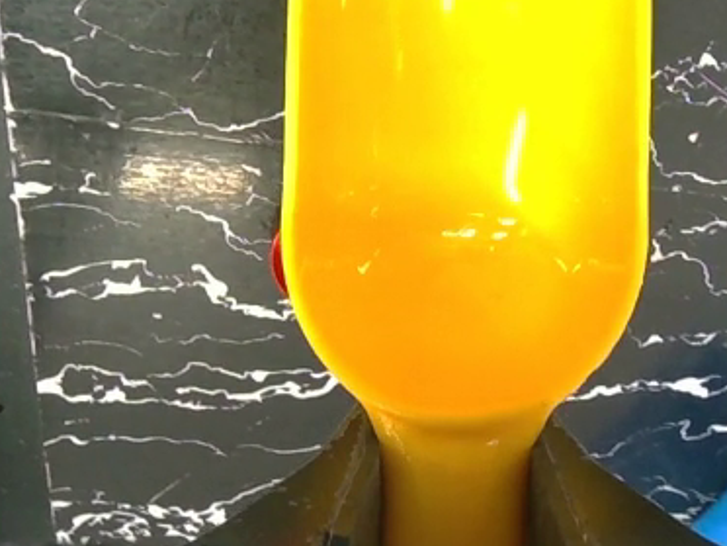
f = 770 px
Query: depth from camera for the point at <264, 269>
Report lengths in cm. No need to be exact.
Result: 36 cm
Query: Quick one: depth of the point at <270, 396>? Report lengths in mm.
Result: 404 mm
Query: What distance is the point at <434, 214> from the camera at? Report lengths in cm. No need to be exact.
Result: 11 cm
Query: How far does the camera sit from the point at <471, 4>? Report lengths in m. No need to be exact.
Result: 0.11 m
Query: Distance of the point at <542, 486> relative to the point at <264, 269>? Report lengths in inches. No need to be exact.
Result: 11 in
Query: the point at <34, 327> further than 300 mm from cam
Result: yes
